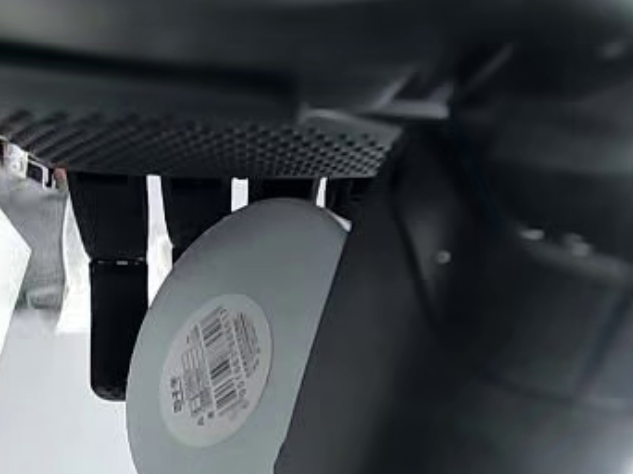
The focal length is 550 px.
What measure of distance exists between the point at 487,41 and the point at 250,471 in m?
0.071

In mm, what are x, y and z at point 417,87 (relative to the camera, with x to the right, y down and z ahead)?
(9, -13, 54)

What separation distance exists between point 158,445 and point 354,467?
0.212 ft

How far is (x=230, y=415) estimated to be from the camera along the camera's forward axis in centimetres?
9.6

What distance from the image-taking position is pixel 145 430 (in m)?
0.108

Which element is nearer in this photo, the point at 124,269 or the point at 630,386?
the point at 630,386

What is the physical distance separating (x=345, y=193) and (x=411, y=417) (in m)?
0.091

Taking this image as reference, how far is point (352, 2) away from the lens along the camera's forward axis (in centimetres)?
4.6

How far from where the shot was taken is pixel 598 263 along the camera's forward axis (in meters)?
0.046

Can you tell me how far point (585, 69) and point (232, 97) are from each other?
0.098 feet

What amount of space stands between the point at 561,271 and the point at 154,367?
90mm

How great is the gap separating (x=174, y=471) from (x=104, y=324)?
0.063 meters

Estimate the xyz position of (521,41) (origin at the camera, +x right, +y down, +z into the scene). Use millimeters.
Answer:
(16, -15, 51)

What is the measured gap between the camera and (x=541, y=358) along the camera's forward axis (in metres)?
0.047

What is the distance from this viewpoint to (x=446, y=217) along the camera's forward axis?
0.050 m

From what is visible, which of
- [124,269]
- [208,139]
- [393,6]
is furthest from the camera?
[124,269]

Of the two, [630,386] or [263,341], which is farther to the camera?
[263,341]

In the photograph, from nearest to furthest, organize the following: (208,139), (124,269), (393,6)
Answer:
(393,6) < (208,139) < (124,269)

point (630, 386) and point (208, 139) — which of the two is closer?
point (630, 386)

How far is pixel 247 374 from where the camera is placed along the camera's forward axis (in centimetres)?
9.7

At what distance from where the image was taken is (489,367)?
0.048 m

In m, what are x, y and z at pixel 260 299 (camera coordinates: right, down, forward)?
(-0.010, 0.012, 0.102)

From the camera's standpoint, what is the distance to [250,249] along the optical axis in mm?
110
